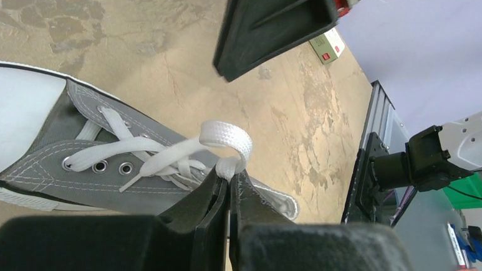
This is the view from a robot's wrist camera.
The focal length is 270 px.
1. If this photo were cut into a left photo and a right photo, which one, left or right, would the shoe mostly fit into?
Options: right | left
left
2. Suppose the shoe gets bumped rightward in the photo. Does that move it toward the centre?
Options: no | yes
yes
